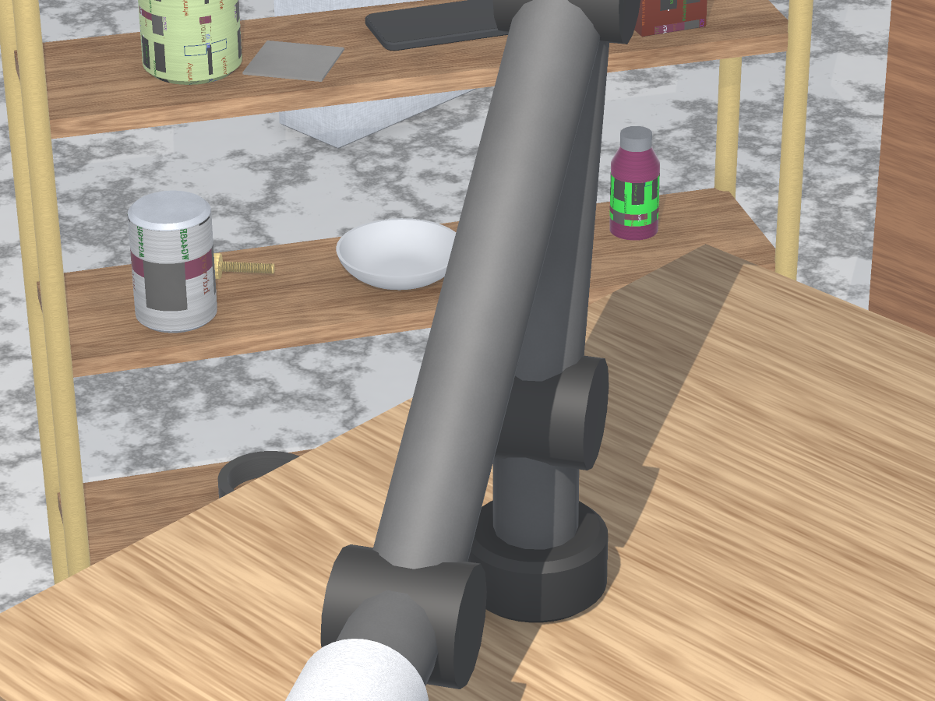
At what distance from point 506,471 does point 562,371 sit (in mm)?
59

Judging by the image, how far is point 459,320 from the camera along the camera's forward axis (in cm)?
116.2

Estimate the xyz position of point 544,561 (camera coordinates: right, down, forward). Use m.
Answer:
(0.036, 0.100, 1.279)

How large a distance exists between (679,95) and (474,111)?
1.020 feet

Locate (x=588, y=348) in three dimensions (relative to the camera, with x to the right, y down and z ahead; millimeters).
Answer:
(68, -1, 1526)

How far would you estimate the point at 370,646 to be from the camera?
1066 millimetres

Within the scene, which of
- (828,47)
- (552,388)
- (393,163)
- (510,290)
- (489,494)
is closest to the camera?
(510,290)

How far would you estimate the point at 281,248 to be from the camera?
2.571 meters

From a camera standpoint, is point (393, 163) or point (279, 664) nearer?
point (279, 664)

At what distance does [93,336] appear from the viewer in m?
2.425

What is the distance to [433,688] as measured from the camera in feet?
4.102

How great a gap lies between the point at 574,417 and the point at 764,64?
2.962 meters

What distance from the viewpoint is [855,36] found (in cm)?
422.6

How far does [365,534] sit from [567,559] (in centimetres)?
12.9

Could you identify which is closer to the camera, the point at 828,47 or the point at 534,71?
the point at 534,71

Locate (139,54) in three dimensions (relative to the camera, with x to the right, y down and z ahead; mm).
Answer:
(-291, -262, 2391)

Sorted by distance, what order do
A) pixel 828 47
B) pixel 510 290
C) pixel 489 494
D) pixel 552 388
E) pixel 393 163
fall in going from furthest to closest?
pixel 828 47
pixel 393 163
pixel 489 494
pixel 552 388
pixel 510 290

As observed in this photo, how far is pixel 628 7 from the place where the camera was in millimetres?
1216

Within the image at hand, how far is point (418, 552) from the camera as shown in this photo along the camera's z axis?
1.134m

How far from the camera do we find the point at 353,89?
2334mm

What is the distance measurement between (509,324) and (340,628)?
0.151 meters

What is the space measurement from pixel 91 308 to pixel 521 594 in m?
1.252

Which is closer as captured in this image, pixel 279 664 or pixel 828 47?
pixel 279 664
